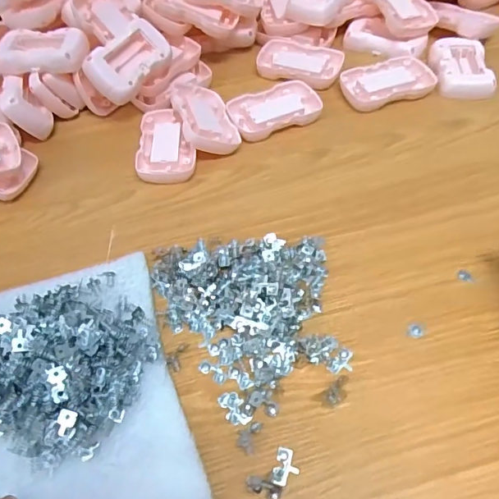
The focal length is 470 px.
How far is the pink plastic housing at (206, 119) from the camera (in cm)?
45.5
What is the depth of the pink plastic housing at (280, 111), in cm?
46.6
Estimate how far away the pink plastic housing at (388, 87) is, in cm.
47.9
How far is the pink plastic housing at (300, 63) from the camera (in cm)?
50.7
